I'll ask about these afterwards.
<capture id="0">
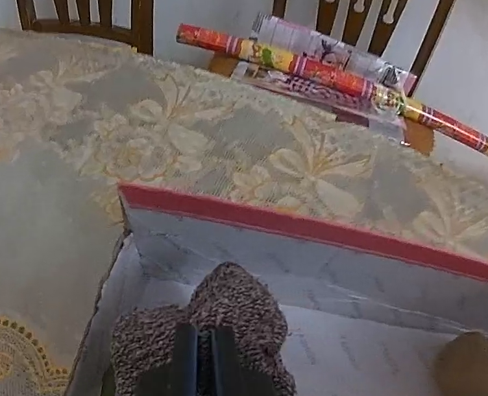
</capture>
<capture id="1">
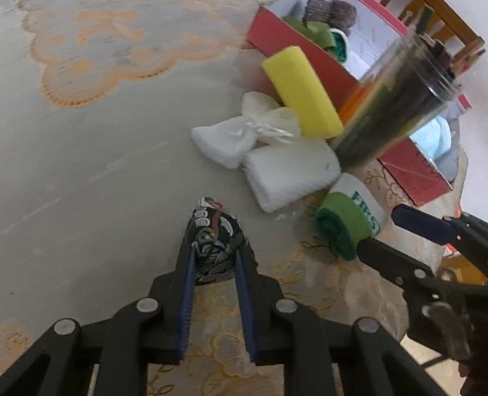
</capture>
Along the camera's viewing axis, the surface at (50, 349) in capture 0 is 7.7 inches out.
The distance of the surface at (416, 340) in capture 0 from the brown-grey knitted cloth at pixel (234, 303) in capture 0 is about 5.9 inches.
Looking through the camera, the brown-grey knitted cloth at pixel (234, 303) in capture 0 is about 5.4 inches away.
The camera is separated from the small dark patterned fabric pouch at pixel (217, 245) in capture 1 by 4.7 inches.
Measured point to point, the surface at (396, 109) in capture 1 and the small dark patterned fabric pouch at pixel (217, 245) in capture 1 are 5.8 inches apart.
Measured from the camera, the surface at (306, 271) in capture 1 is 7.6 inches away.
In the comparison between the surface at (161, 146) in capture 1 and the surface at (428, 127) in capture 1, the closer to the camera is the surface at (161, 146) in capture 1.
